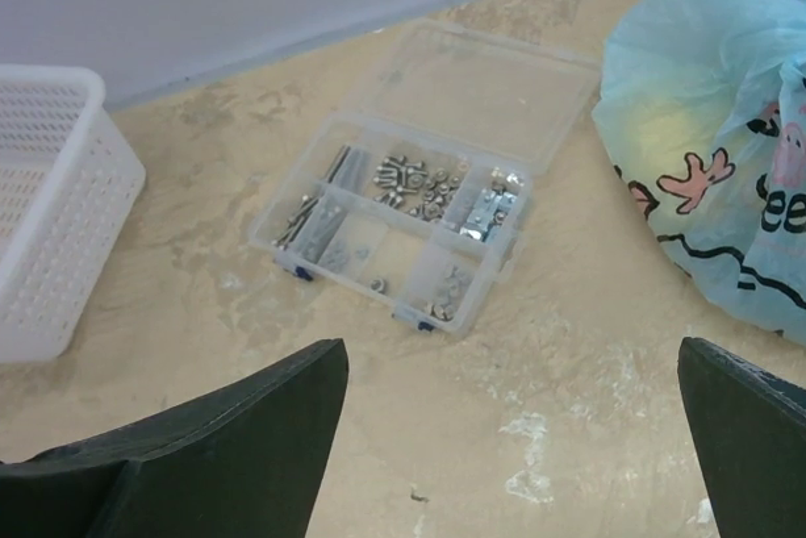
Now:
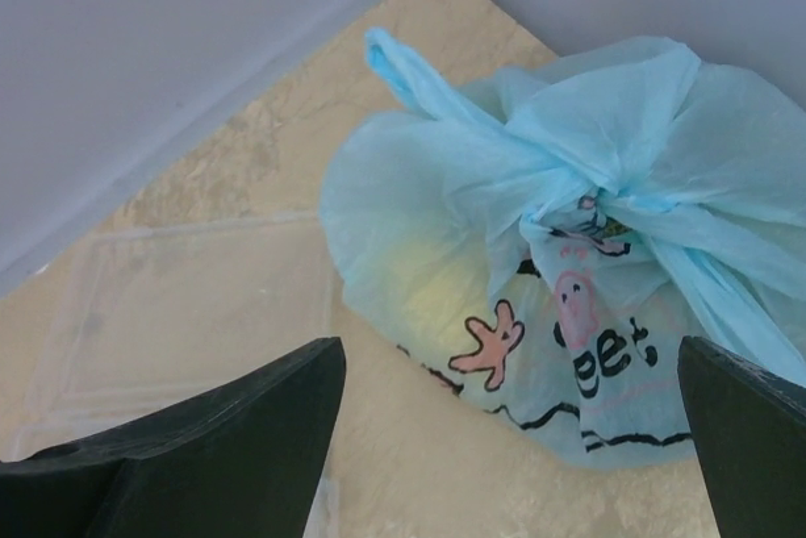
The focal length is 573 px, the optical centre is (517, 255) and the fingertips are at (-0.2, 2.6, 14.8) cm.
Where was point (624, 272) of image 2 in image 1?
out of view
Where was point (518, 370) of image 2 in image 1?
[710, 206]
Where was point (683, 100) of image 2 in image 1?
out of view
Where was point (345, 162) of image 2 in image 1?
out of view
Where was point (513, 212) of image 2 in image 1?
[781, 57]
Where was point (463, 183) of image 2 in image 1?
[749, 26]
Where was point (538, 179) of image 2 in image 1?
out of view
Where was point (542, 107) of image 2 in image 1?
out of view
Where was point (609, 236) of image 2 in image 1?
out of view
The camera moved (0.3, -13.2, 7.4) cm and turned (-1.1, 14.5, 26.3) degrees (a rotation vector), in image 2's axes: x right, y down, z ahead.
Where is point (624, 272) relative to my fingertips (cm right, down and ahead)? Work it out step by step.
Match in image 1: out of view, so can't triangulate
Estimated depth ≈ 27.0 cm
Right of the camera = (x - centre x) * depth / focal length = (624 - 517) * 27.0 / 573 = 5.0 cm
Down from the camera = (y - centre y) * depth / focal length = (272 - 255) * 27.0 / 573 = 0.8 cm
From the fingertips = (right, down, depth) - fingertips = (5.0, 0.8, 27.0) - (-0.2, 2.6, 14.8) = (5.2, -1.8, 12.2) cm
Between the fingers? no
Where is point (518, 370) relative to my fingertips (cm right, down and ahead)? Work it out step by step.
Match in image 1: (710, 206)
Lens distortion: small
Without the rotation = (710, 206) rotated by (1.1, -14.5, -26.3) degrees = (522, 152)
Parallax in y = 152 - 370 = -218 px
Pixels from centre = 152 - 255 = -103 px
Depth = (focal length * move down - pixels from centre * move ahead) / parallax = (573 * (-13.2) - (-103) * 7.4) / (-218) = (-7563.6 - (-762.2)) / (-218) = -6801.4 / (-218) = 31.2 cm
Right of the camera = (x - centre x) * depth / focal length = (518 - 517) * 31.2 / 573 = 0.1 cm
Down from the camera = (y - centre y) * depth / focal length = (370 - 255) * 31.2 / 573 = 6.3 cm
From the fingertips = (right, down, depth) - fingertips = (0.1, 6.3, 31.2) - (-0.2, 2.6, 14.8) = (0.3, 3.7, 16.4) cm
Between the fingers? no
